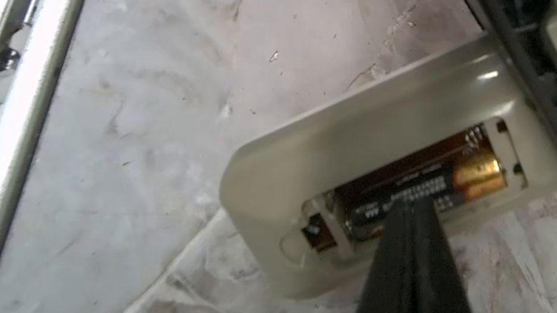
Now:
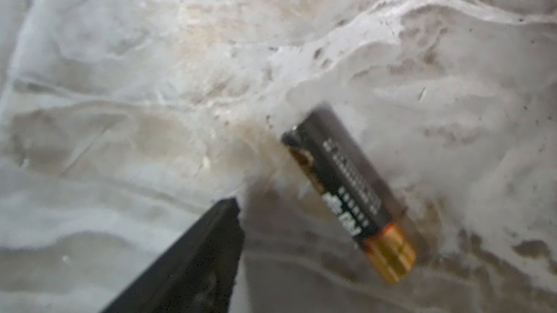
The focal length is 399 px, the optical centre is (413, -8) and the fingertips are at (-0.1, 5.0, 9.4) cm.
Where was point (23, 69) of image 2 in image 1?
[178, 269]
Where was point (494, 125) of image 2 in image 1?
out of view
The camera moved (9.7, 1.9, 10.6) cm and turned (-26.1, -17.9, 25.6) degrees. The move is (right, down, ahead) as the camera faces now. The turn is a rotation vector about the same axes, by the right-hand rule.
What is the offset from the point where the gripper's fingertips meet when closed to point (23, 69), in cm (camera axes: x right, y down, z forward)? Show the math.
Match in image 1: (178, 269)
Lens distortion: small
With the camera's turn undone = (178, 269) rotated by (26.1, 17.9, -25.6) degrees = (418, 75)
Disparity in x = 418 − 23 = 395 px
Pixels from centre = 418 − 413 = 5 px
Depth = (focal length × move right − pixels from centre × move ahead) / disparity = (399 × 9.7 − 5 × 10.6) / 395 = (3870.3 − 53) / 395 = 3817.3 / 395 = 9.7 cm
Right of the camera = (x − centre x) × depth / focal length = (23 − 413) × 9.7 / 399 = -9.5 cm
Down from the camera = (y − centre y) × depth / focal length = (69 − (-8)) × 9.7 / 399 = 1.9 cm
From the fingertips = (right, down, depth) − fingertips = (-9.5, 1.9, 9.7) − (-0.1, 5.0, 9.4) = (-9.4, -3.1, 0.3) cm
Would the fingertips close on that exact spot? no
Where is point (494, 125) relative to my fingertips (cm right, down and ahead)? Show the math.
Match in image 1: out of view, so can't triangulate
Depth by eye ≈ 10.8 cm
Right of the camera ≈ 2.2 cm
Down from the camera ≈ 3.4 cm
From the fingertips = (right, down, depth) − fingertips = (2.2, 3.4, 10.8) − (-0.1, 5.0, 9.4) = (2.3, -1.6, 1.4) cm
Would the fingertips close on that exact spot? no
